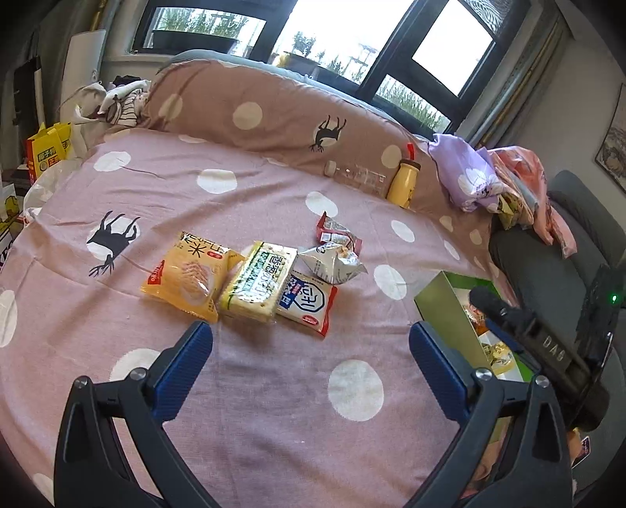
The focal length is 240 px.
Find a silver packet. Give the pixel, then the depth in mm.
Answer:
(333, 264), 283 mm

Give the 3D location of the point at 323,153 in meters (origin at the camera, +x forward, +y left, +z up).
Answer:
(0.561, -0.025, 0.254)

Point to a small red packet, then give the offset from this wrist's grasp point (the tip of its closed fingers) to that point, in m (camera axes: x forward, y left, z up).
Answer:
(335, 233), offset (0.237, -0.033, 0.069)

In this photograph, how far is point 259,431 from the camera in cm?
15.3

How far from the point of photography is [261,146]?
518 millimetres

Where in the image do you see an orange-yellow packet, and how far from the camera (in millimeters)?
[188, 278], 199 millimeters

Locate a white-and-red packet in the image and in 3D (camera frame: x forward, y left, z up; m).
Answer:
(309, 301), at (0.264, 0.005, -0.051)

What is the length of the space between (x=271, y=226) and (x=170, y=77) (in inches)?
17.85

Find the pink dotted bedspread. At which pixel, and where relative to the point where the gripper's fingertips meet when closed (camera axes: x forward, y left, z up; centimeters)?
(274, 391), offset (5.7, 3.5, -8.6)

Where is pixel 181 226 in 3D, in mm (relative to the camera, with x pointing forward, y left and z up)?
(263, 163, 36)

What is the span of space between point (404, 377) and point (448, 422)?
95 mm

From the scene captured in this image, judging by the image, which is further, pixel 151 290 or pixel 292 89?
pixel 292 89

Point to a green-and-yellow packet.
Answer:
[258,281]

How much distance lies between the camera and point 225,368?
7.24 inches

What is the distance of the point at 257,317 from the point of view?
215mm

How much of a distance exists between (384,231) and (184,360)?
44.9 centimetres

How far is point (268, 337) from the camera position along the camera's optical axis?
0.225 m

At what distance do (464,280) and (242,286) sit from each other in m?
0.364

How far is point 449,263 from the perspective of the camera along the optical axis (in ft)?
1.690

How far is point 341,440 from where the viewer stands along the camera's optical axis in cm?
17.1

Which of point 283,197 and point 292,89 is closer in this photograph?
point 283,197

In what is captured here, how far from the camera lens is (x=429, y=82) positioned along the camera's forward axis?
99.0 centimetres

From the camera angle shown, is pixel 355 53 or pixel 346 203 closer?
pixel 346 203
